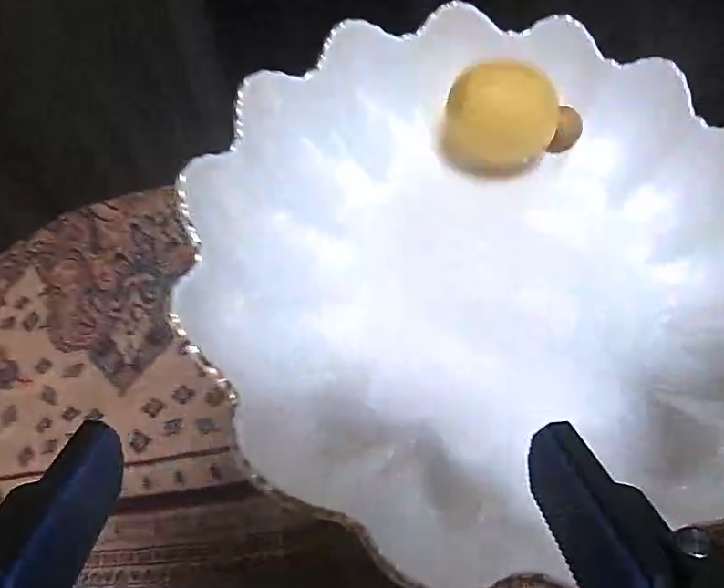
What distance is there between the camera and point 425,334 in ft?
0.832

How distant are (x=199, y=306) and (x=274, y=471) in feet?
0.220

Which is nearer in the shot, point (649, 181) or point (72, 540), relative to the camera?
point (72, 540)

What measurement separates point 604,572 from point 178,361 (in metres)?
0.219

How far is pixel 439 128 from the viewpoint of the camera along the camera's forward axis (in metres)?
0.283

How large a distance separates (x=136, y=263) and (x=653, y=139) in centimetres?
28.6

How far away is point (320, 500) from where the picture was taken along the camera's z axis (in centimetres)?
16.9

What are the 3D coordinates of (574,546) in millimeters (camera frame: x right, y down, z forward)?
(39, 46, 89)

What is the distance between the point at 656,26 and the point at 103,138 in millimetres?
444

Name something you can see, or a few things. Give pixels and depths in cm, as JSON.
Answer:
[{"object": "white scalloped plate", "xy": [652, 440], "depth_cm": 21.7}, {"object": "yellow citrus", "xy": [501, 118], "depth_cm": 25.6}]

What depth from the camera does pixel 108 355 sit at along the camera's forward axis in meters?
0.258

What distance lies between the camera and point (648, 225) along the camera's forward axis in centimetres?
26.5

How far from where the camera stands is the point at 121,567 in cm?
20.7

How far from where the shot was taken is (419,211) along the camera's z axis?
0.277 m

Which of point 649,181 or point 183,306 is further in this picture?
point 649,181

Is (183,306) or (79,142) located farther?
(79,142)

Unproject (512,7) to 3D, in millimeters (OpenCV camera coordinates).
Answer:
(108, -197, 345)

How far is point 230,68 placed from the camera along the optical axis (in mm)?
493
